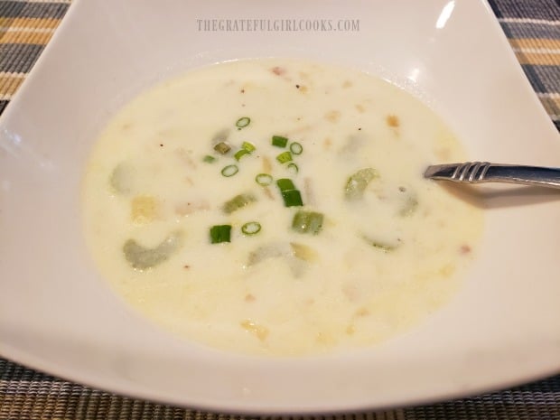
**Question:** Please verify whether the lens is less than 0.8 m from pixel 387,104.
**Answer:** yes

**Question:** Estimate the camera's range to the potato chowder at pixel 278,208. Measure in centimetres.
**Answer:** Close to 27.9 cm.

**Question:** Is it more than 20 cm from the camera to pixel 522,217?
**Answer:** yes

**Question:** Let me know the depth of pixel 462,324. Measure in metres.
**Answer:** 0.238 m or so.

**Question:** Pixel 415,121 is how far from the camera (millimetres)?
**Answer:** Maybe 317 mm.

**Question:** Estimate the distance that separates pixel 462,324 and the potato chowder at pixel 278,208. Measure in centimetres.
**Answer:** Just about 7.7 cm.

